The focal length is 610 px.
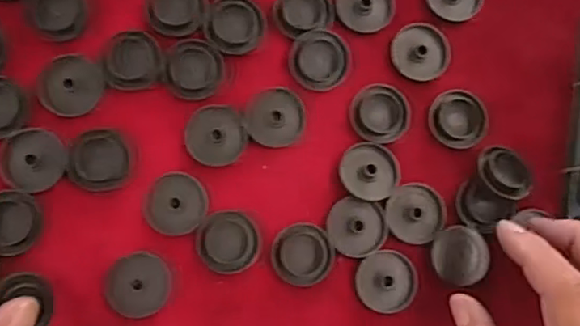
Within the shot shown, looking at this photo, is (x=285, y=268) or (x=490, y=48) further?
(x=490, y=48)

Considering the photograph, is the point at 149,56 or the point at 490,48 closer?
the point at 149,56

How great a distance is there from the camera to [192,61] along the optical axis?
33.3 cm

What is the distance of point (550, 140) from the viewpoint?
0.360 m

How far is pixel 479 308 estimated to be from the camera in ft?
0.992

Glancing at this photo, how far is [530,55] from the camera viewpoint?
0.365 m

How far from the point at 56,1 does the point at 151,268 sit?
0.153 metres

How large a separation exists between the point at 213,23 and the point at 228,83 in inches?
1.34

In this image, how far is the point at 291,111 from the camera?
340 millimetres

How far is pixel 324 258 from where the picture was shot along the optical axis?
332 mm

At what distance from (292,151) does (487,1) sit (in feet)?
0.497

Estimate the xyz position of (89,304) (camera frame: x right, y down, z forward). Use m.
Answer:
(-0.104, 0.074, 0.315)

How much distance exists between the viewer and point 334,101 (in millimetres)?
343

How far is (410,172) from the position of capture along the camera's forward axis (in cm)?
34.2

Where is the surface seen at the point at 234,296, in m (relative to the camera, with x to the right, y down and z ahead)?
(-0.030, 0.072, 0.326)

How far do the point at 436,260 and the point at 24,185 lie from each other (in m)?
0.222

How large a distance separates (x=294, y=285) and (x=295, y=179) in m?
0.057

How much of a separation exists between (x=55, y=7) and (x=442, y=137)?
0.226m

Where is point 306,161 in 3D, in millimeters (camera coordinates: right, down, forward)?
(9, -1, 338)

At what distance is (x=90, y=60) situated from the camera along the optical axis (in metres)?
0.325
